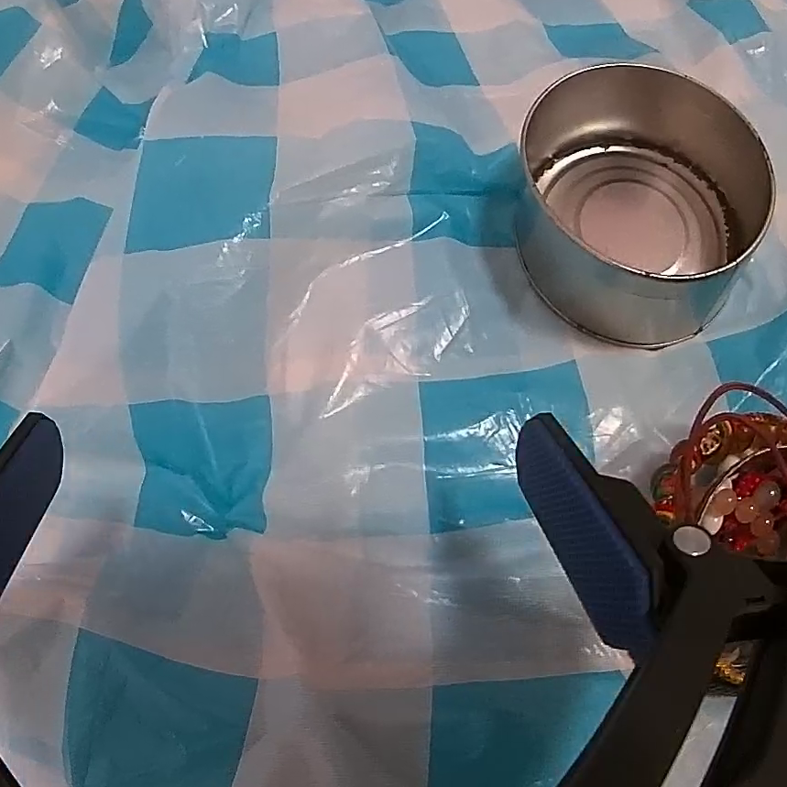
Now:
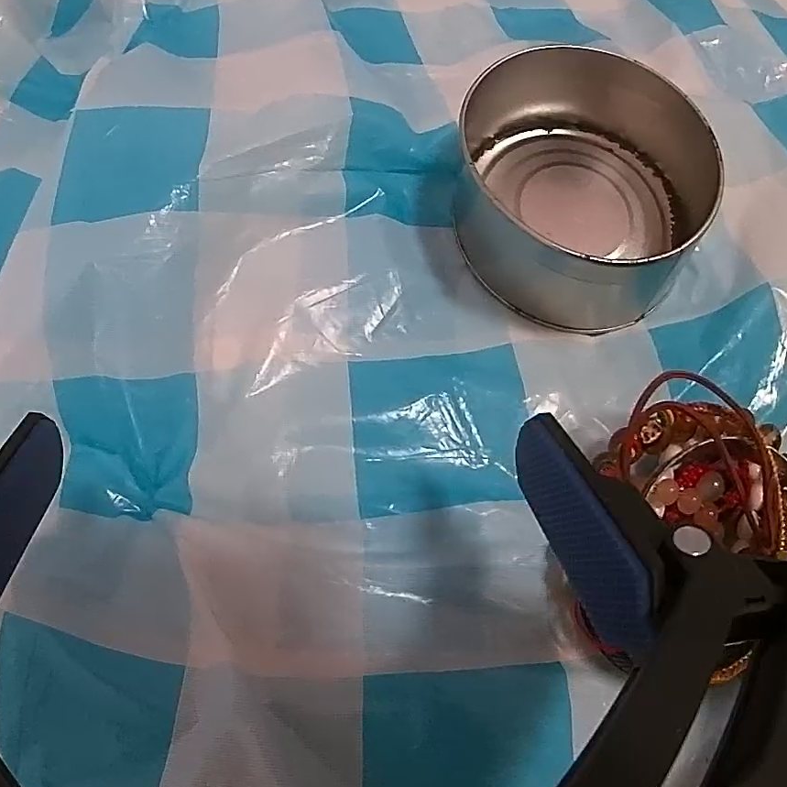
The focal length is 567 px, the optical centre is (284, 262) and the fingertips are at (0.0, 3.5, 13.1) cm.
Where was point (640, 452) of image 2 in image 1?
[700, 463]
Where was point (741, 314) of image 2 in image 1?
out of view
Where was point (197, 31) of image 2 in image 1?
[257, 59]
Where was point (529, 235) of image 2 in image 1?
[588, 252]
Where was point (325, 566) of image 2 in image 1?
[394, 580]
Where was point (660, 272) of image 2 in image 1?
[716, 285]
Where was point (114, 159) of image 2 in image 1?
[182, 188]
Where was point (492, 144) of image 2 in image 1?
[551, 163]
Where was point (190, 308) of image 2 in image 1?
[262, 332]
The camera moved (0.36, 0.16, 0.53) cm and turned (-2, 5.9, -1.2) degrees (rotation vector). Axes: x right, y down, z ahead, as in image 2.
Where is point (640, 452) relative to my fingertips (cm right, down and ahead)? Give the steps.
In image 1: (700, 463)
Lens distortion: too large to triangulate
Depth ≈ 13.2 cm
Right of the camera ≈ 10.2 cm
Down from the camera ≈ 5.4 cm
Offset = (right, down, depth) − fingertips = (10.2, 5.4, 13.2) − (0.0, 3.5, 13.1) = (10.2, 1.9, 0.1) cm
Is that point where the fingertips would close? no
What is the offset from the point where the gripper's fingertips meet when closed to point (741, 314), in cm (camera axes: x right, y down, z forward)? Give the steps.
In image 1: out of view, so can't triangulate
Depth ≈ 15.9 cm
Right of the camera ≈ 17.0 cm
Down from the camera ≈ 2.0 cm
Offset = (right, down, depth) − fingertips = (17.0, 2.0, 15.9) − (0.0, 3.5, 13.1) = (17.0, -1.5, 2.8) cm
Is that point where the fingertips would close? no
